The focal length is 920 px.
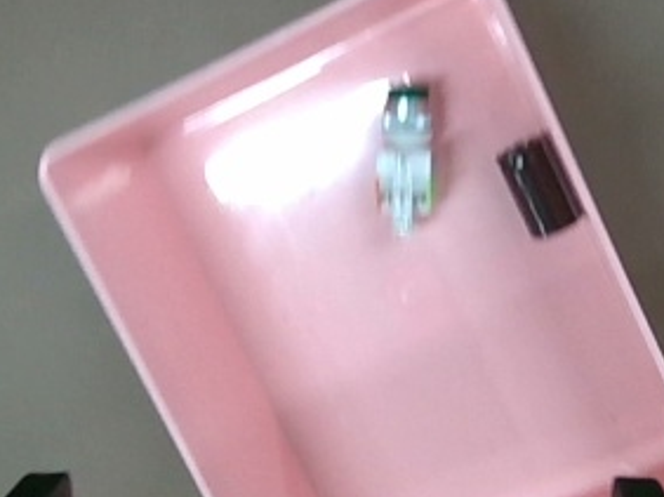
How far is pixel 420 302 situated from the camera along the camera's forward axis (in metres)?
0.540

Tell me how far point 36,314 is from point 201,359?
0.131m

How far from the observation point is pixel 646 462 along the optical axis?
0.532 meters

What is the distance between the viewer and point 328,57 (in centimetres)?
51.7

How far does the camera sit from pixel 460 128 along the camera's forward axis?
51.2 centimetres

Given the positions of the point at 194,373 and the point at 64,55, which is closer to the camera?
the point at 194,373

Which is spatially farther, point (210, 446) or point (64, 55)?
point (64, 55)

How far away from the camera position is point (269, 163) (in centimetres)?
53.9

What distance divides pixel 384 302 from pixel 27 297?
0.227 meters

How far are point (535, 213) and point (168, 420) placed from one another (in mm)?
222

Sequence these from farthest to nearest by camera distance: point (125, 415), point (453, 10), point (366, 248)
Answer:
1. point (125, 415)
2. point (366, 248)
3. point (453, 10)

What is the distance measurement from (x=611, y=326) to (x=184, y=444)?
0.802ft

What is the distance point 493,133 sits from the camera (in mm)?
509

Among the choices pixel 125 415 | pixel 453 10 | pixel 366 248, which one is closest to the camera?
pixel 453 10

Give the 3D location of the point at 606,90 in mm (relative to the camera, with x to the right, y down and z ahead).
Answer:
(152, -88, 492)

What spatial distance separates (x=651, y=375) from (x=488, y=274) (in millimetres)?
111

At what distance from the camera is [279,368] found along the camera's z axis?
0.567 m

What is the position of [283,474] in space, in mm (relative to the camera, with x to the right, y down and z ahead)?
(-28, 134, 556)

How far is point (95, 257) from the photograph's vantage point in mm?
473

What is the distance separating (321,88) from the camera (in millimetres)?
524

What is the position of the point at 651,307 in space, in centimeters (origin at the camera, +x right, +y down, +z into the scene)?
(18.3, 3.4, 51.4)

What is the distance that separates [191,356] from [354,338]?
0.321ft

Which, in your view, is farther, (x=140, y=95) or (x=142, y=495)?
(x=142, y=495)
